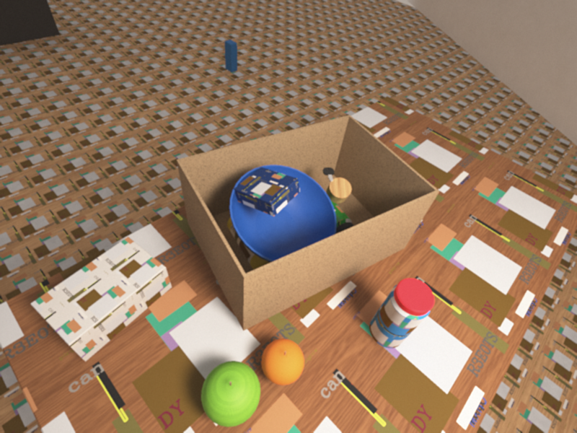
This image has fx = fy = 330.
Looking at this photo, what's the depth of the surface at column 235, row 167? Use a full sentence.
Measured from the camera, the surface at column 235, row 167 is 651 millimetres away.
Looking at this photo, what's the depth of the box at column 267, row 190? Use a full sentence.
Measured from the camera, the box at column 267, row 190 is 556 millimetres away.
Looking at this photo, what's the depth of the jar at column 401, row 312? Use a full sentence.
Measured from the camera, the jar at column 401, row 312 is 483 millimetres away.
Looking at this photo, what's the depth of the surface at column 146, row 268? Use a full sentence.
Measured from the camera, the surface at column 146, row 268 is 544 millimetres away.
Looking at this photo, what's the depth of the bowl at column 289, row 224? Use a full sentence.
Measured from the camera, the bowl at column 289, row 224 is 650 millimetres away.
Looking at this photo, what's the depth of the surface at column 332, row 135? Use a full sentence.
Measured from the camera, the surface at column 332, row 135 is 736 millimetres away.
